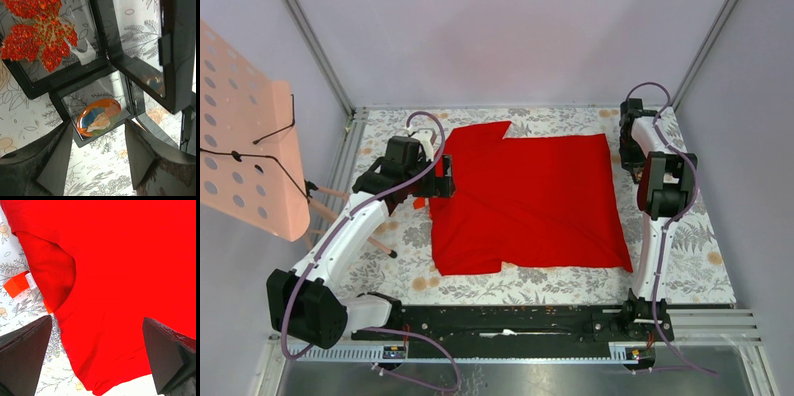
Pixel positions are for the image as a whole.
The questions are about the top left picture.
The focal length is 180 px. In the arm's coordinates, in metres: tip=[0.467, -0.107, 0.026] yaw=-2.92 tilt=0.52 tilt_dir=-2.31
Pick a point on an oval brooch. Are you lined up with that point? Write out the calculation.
Oval brooch: pixel (99, 116)
Where the gripper would land: (96, 119)
Offset right in the image ≈ 0.002 m
Offset up in the image ≈ 0.002 m
Image right, in the arm's axes = (cos(yaw), sin(yaw)) = (cos(-2.92), sin(-2.92)) = (-0.976, -0.220)
Image up, in the arm's axes = (-sin(yaw), cos(yaw)) = (0.220, -0.976)
Move = offset right * image right + offset up * image up = 0.002 * (-0.976, -0.220) + 0.002 * (0.220, -0.976) = (-0.002, -0.002) m
Target = tip + move = (0.467, -0.107) + (-0.002, -0.002) = (0.465, -0.109) m
Length of the move = sqrt((-0.002)^2 + (-0.002)^2) = 0.003 m
Lined up (within 0.02 m)? 0.003 < 0.02, so yes
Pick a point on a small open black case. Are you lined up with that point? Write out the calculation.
Small open black case: pixel (67, 107)
Where the gripper would land: (96, 119)
Offset right in the image ≈ -0.020 m
Offset up in the image ≈ 0.009 m
Image right, in the arm's axes = (cos(yaw), sin(yaw)) = (cos(-2.92), sin(-2.92)) = (-0.976, -0.220)
Image up, in the arm's axes = (-sin(yaw), cos(yaw)) = (0.220, -0.976)
Move = offset right * image right + offset up * image up = -0.020 * (-0.976, -0.220) + 0.009 * (0.220, -0.976) = (0.021, -0.004) m
Target = tip + move = (0.467, -0.107) + (0.021, -0.004) = (0.488, -0.111) m
Length of the move = sqrt(0.021^2 + (-0.004)^2) = 0.021 m
Lined up (within 0.02 m)? 0.021 >= 0.02, so no
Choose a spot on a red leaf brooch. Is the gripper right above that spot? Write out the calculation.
Red leaf brooch: pixel (38, 32)
Where the gripper would land: (96, 119)
Offset right in the image ≈ -0.034 m
Offset up in the image ≈ 0.075 m
Image right, in the arm's axes = (cos(yaw), sin(yaw)) = (cos(-2.92), sin(-2.92)) = (-0.976, -0.220)
Image up, in the arm's axes = (-sin(yaw), cos(yaw)) = (0.220, -0.976)
Move = offset right * image right + offset up * image up = -0.034 * (-0.976, -0.220) + 0.075 * (0.220, -0.976) = (0.050, -0.066) m
Target = tip + move = (0.467, -0.107) + (0.050, -0.066) = (0.517, -0.173) m
Length of the move = sqrt(0.050^2 + (-0.066)^2) = 0.083 m
Lined up (within 0.02 m)? 0.083 >= 0.02, so no
